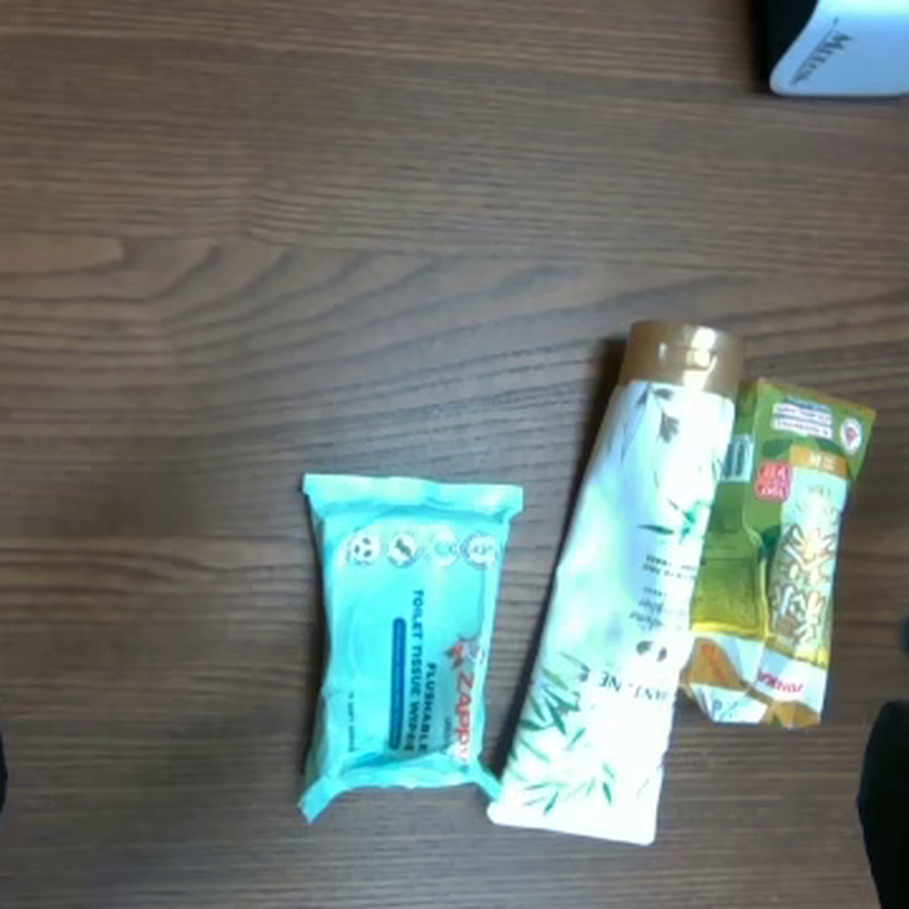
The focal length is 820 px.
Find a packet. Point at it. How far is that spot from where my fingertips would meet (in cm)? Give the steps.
Where the fingertips would meet: pixel (411, 747), depth ≈ 9.5 cm
Packet: pixel (410, 534), depth ≈ 31.9 cm
Ahead = object depth - fingertip depth = 31.9 - 9.5 = 22.4 cm
Right of the fingertips ≈ -0.3 cm
Down from the fingertips ≈ -0.4 cm
Straight-line distance = √(ahead² + right² + down²) = √(22.4² + (-0.3)² + (-0.4)²) = 22.4 cm
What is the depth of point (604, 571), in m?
0.33
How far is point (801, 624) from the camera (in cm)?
31.5
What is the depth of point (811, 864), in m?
0.36
